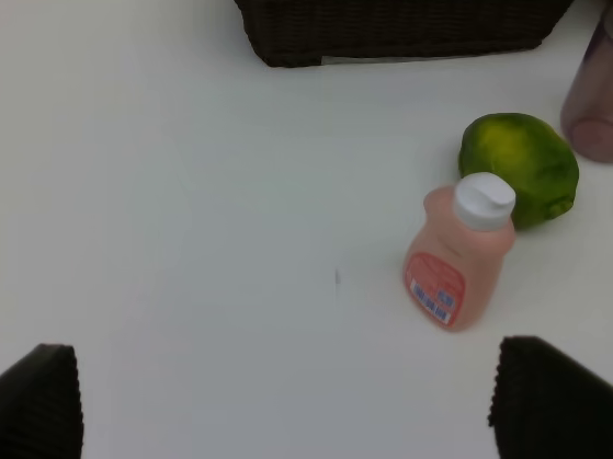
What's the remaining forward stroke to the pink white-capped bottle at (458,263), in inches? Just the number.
7.9

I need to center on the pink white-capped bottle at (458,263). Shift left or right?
right

